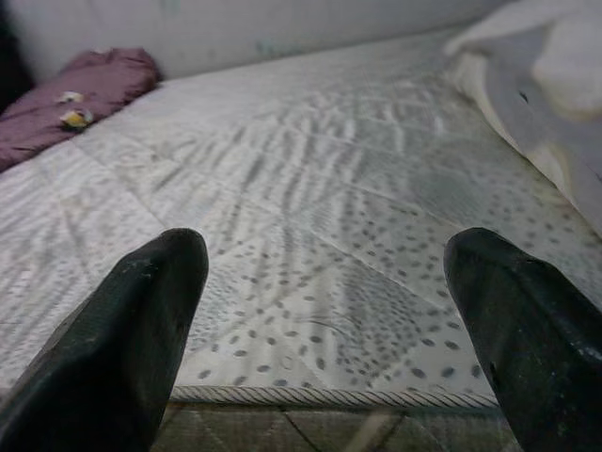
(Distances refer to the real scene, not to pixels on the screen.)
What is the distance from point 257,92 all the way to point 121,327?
3.293 ft

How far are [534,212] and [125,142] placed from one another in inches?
30.87

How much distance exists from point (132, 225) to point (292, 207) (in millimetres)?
209

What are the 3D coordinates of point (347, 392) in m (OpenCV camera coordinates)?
(0.027, 0.103, 0.236)

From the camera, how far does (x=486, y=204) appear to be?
0.381 metres

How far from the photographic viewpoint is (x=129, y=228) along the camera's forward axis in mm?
482

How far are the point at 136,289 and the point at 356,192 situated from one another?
0.392m

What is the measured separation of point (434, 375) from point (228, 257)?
221 millimetres

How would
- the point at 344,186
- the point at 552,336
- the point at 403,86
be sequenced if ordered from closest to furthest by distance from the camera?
the point at 552,336, the point at 344,186, the point at 403,86

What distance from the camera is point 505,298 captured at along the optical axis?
0.072 m

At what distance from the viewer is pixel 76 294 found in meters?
0.382

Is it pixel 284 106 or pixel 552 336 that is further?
pixel 284 106

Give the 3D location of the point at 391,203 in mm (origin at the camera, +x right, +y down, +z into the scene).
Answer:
(94, -23, 410)

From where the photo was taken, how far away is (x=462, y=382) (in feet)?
0.746

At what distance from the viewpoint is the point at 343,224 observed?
1.285 ft

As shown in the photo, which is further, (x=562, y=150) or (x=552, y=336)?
(x=562, y=150)

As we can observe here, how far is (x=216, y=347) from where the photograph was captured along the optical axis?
0.936 ft

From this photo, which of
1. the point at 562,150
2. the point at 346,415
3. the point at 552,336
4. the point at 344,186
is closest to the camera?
the point at 552,336

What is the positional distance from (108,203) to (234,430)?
43.2cm

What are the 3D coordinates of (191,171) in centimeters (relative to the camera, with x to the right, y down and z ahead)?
(-17.6, -8.4, 60.3)

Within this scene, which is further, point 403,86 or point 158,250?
point 403,86

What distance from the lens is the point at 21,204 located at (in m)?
0.632

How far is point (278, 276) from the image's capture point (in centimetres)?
34.0
